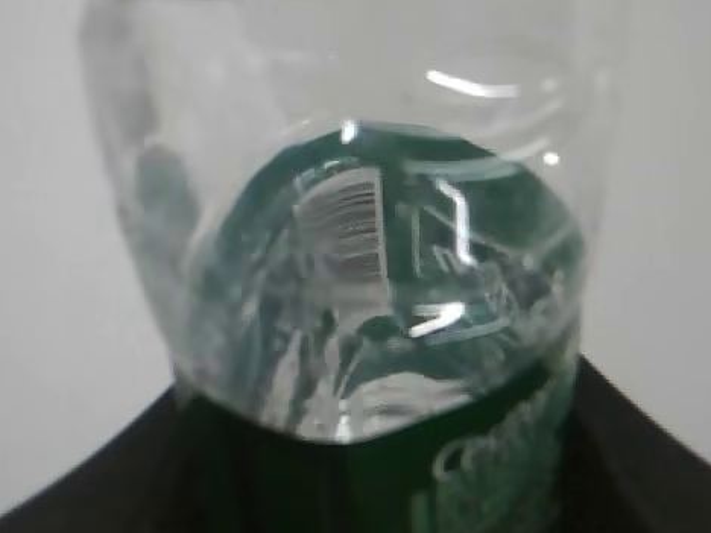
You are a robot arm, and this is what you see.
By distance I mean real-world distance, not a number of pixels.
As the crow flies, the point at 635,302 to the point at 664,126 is 9.0cm.
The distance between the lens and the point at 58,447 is 35.1cm.
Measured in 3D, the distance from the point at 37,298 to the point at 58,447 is 6.7cm.
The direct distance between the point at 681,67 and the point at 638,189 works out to 6.3cm.
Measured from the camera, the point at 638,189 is 36.8cm away.
